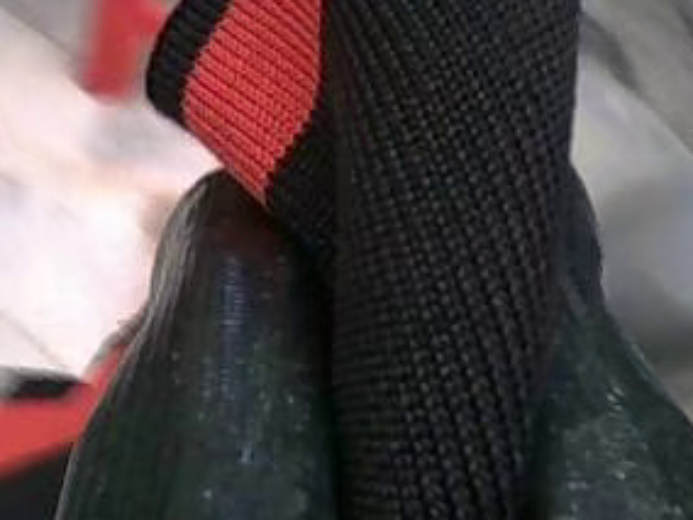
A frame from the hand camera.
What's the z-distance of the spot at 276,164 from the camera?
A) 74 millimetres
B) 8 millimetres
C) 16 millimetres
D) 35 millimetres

A)

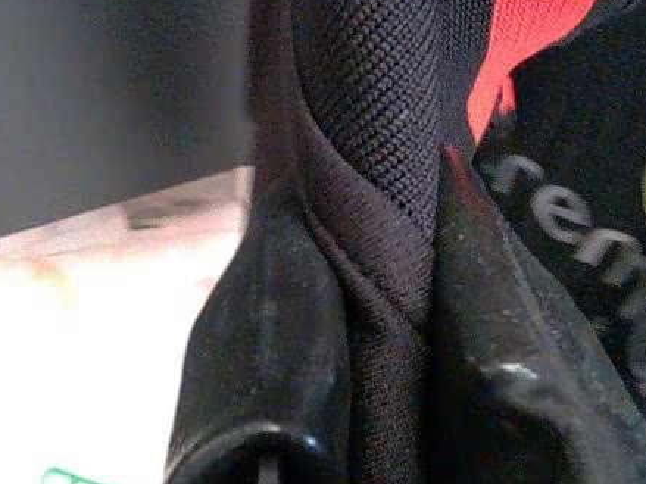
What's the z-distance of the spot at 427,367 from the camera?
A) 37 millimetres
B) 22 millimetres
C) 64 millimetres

C)

